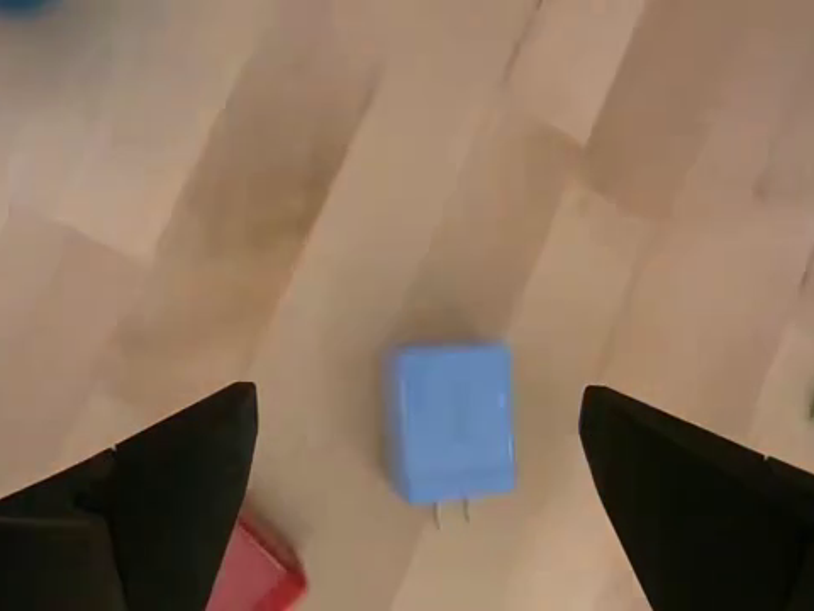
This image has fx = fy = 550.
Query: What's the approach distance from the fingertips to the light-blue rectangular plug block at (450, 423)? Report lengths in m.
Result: 0.079
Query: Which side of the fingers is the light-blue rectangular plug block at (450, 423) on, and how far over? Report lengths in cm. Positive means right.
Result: +2.1
